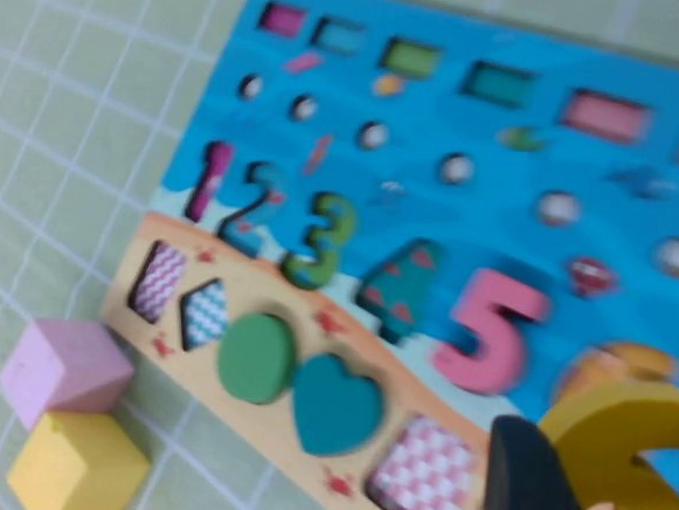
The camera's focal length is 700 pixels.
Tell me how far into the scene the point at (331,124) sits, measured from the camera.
0.289 metres
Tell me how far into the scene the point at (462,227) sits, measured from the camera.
0.250 metres
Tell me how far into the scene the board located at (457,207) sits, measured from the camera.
0.253 metres
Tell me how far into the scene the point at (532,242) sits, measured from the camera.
0.235 metres
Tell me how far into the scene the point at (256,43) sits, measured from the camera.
0.320 metres
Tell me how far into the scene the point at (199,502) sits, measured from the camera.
0.303 metres
